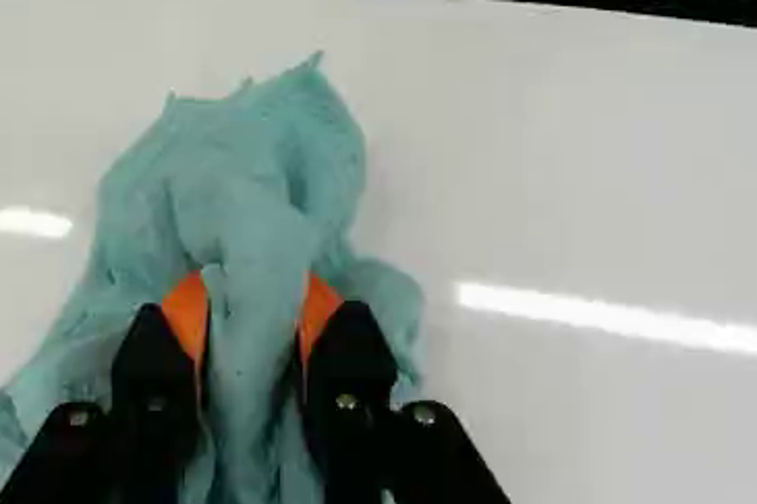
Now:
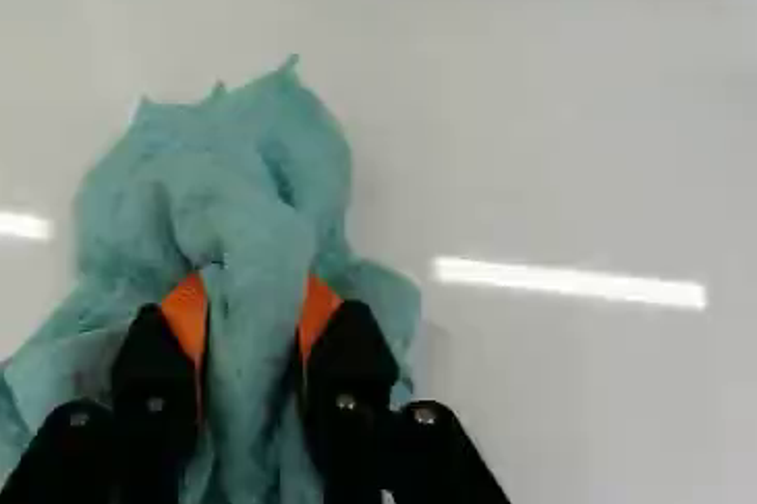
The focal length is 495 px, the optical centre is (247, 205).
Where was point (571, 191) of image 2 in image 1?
[706, 267]
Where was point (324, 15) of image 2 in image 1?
[435, 59]
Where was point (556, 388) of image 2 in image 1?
[701, 486]
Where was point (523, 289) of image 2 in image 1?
[662, 373]
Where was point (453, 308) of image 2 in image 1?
[587, 389]
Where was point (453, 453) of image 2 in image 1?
on the gripper
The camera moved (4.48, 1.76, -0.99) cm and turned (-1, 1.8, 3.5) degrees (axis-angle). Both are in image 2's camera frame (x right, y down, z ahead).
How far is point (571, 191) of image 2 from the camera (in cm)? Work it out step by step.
Match in image 1: (706, 267)
Lens distortion: too large to triangulate
Depth ~ 23.0 cm
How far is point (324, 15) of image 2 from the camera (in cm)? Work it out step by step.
Match in image 1: (435, 59)
Lens distortion: small
Corrected for the turn = (435, 59) rotated by (1, -1.8, -3.5) degrees = (409, 41)
Parallax in x = 409 - 324 = 85 px
Pixels from centre = 409 - 247 = 162 px
Depth = (focal length * move right - pixels from centre * move ahead) / parallax = (495 * 4.48 - 162 * (-0.99)) / 85 = (2217.6 - (-160.38)) / 85 = 2377.98 / 85 = 28.0 cm
